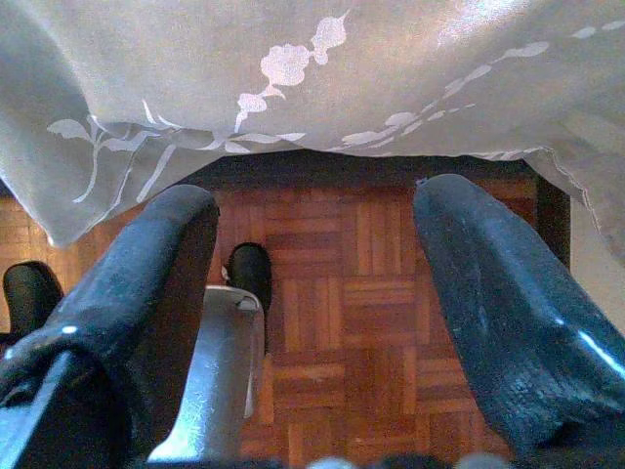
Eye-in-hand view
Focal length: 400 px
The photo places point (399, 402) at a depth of 704 mm.
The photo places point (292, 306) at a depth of 683 mm.
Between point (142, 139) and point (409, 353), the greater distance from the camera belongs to point (409, 353).
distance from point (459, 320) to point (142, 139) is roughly 231 mm
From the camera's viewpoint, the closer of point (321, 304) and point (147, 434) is point (147, 434).
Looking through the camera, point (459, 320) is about 76 mm away.
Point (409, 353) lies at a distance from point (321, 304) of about 180 mm.
